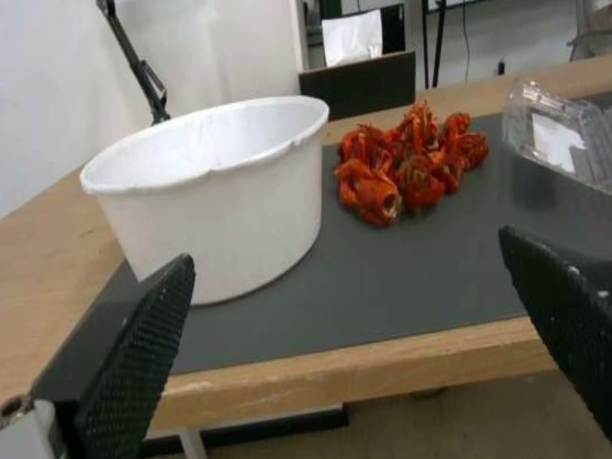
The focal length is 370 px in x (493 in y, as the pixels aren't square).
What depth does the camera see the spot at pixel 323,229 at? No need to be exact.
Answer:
38cm
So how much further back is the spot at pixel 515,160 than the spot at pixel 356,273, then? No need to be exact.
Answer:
12cm
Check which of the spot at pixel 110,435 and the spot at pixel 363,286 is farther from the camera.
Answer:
the spot at pixel 363,286
